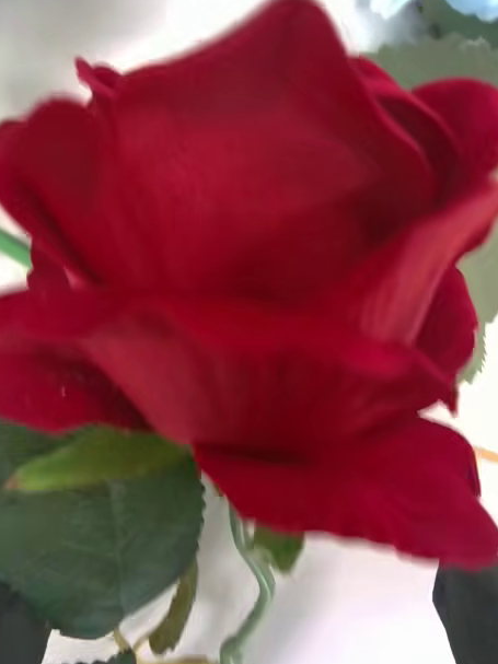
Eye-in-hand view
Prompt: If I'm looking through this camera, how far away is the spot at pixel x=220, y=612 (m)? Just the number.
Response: 0.133

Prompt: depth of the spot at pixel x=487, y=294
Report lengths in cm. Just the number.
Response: 13.3

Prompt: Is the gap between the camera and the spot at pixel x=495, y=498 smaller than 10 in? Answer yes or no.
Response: Yes.

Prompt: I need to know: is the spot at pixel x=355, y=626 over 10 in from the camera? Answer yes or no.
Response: No.

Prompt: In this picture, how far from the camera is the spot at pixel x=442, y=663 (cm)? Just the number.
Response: 15.9

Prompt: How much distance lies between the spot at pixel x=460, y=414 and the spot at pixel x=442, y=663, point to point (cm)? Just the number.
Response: 10.1

